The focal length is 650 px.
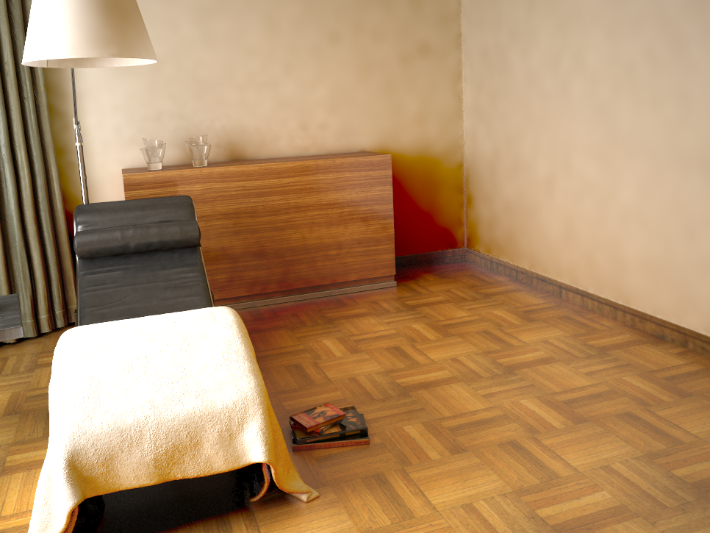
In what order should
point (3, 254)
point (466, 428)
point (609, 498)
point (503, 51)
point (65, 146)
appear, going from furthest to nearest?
point (503, 51), point (65, 146), point (3, 254), point (466, 428), point (609, 498)

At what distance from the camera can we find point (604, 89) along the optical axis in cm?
341

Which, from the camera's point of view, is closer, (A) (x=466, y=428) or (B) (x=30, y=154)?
(A) (x=466, y=428)

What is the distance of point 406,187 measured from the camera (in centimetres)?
478

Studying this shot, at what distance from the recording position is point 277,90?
14.1ft

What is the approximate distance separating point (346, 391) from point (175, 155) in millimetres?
2133

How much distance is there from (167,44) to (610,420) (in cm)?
328

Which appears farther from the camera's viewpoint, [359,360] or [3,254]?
[3,254]

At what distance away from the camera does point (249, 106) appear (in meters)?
4.26

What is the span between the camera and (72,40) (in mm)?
2029

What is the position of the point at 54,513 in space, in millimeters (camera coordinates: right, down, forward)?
(-823, 674, 1837)

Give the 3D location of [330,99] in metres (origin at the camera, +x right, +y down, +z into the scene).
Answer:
(-0.17, -1.16, 4.44)

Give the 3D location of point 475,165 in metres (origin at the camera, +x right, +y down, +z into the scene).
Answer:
(0.89, -0.75, 4.75)

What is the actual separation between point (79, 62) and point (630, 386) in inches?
102

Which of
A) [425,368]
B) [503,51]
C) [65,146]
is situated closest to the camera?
[425,368]

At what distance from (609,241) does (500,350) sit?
3.02 ft

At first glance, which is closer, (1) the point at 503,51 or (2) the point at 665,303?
(2) the point at 665,303

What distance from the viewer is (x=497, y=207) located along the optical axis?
4.56 m

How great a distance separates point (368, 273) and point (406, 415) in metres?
1.80

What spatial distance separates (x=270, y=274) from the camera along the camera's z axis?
4102mm

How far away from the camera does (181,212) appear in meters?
3.26

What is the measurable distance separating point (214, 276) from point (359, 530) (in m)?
2.31

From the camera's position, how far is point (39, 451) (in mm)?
2482
